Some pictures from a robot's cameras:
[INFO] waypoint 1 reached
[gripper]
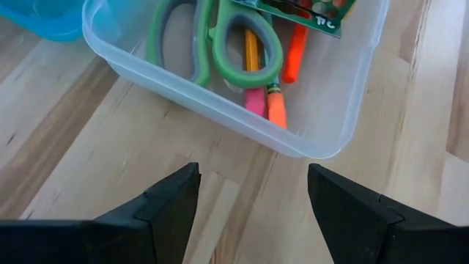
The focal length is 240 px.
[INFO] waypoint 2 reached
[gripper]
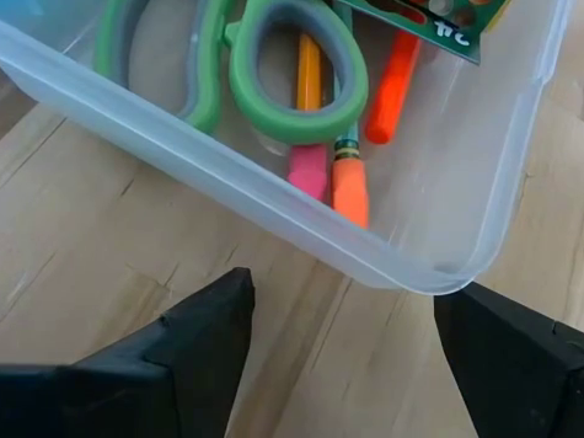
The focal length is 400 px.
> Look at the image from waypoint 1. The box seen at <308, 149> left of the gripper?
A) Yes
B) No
B)
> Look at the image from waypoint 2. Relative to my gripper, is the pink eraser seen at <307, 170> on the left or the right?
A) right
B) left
B)
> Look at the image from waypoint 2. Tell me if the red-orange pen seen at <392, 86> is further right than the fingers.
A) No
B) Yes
B)
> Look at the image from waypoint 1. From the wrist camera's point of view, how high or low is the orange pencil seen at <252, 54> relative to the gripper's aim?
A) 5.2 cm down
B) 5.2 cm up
B)
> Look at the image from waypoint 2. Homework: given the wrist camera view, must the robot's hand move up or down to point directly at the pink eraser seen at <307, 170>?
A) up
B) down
A)
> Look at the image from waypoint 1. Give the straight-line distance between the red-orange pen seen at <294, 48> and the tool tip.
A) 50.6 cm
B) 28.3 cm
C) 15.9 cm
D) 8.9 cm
D)
